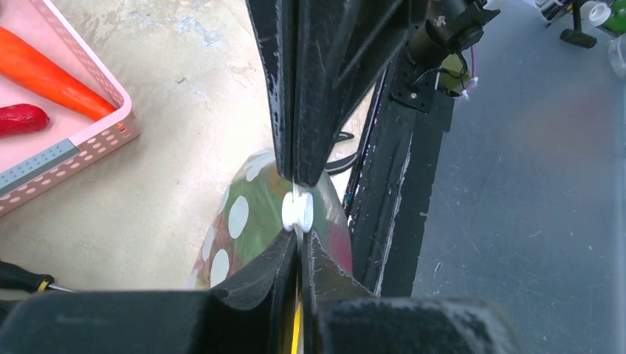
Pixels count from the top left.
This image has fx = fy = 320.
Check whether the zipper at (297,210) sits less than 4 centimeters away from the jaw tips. yes
